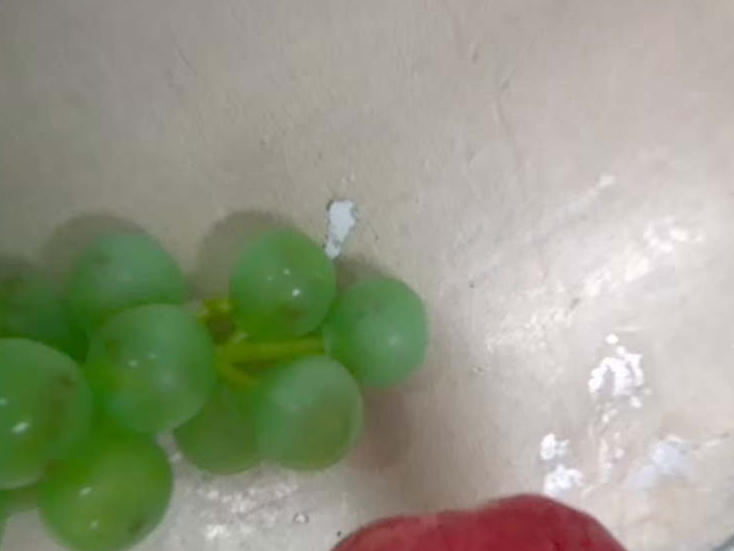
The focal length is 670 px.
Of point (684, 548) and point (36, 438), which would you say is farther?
point (684, 548)

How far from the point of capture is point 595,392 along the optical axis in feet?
0.460

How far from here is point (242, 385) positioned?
11.9 centimetres

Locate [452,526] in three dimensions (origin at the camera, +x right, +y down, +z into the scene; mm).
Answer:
(11, 29, 80)

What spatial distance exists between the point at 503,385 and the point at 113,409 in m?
0.074

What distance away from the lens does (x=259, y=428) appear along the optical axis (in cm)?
11.3

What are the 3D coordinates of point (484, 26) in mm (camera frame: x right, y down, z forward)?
(23, -44, 128)

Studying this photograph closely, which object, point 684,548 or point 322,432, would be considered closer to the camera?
point 322,432

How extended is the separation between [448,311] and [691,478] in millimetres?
70

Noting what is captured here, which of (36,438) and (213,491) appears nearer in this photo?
(36,438)

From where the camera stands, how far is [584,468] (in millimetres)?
143

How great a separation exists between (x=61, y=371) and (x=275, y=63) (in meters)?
0.062

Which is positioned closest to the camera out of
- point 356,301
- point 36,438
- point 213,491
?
point 36,438

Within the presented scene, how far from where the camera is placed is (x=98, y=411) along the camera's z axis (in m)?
0.104

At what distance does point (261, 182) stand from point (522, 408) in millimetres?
68

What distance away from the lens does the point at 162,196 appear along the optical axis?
131mm

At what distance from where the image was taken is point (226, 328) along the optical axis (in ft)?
0.414

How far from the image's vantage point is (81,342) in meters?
0.118

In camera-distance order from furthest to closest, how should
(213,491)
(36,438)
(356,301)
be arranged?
(213,491)
(356,301)
(36,438)

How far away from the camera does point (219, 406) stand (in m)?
0.119

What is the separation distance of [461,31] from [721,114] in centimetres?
5.7

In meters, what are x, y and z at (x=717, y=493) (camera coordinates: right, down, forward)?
(0.083, 0.048, 0.146)

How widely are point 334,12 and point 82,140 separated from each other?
0.049 metres
